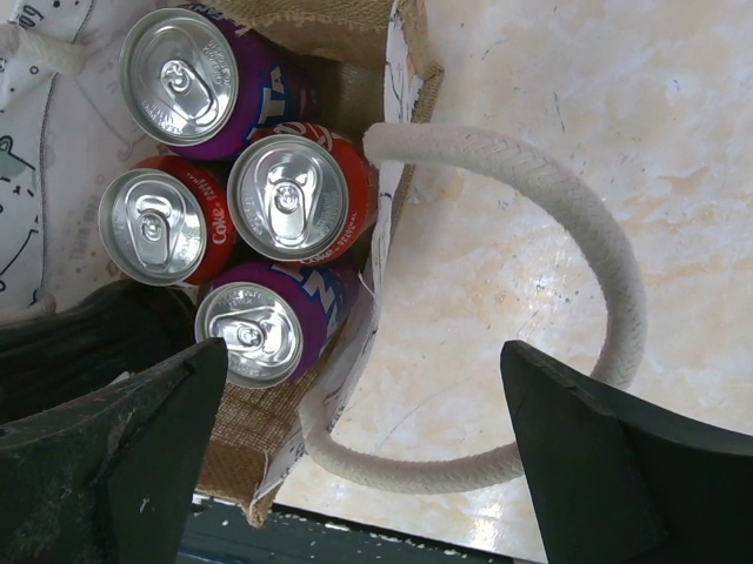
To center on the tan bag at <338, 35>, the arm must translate left.
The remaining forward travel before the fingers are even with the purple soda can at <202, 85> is 10.5 centimeters.
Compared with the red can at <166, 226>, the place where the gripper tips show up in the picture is lower.
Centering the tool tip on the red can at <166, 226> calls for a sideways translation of 9.0 centimeters to the left.
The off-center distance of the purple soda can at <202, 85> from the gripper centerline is 6.8 centimeters to the left.
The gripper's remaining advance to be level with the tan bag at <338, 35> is 11.8 centimeters.
